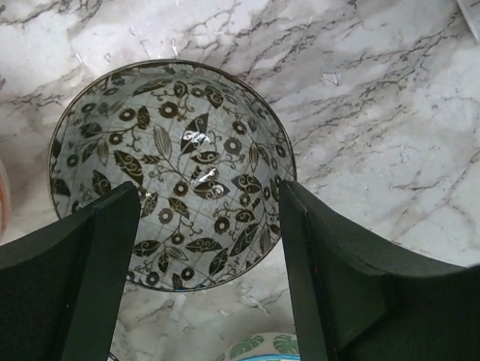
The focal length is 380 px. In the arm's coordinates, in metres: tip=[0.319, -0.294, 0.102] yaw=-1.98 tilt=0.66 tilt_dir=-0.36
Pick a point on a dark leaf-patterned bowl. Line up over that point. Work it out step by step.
Dark leaf-patterned bowl: pixel (177, 128)
Where the gripper would land: (216, 153)
Offset right in the picture ≈ -0.020 m
Offset up in the picture ≈ 0.014 m
Picture right, in the arm's axes = (cos(yaw), sin(yaw)) = (cos(-1.98), sin(-1.98)) = (-0.398, -0.917)
Picture up, in the arm's axes = (-sin(yaw), cos(yaw)) = (0.917, -0.398)
Move = offset right * picture right + offset up * picture up = -0.020 * (-0.398, -0.917) + 0.014 * (0.917, -0.398) = (0.021, 0.013) m
Goal = tip + move = (0.319, -0.294) + (0.021, 0.013) = (0.340, -0.281) m
Length of the move = sqrt(0.021^2 + 0.013^2) = 0.025 m
Already lined up (within 0.02 m)? 0.025 >= 0.02, so no
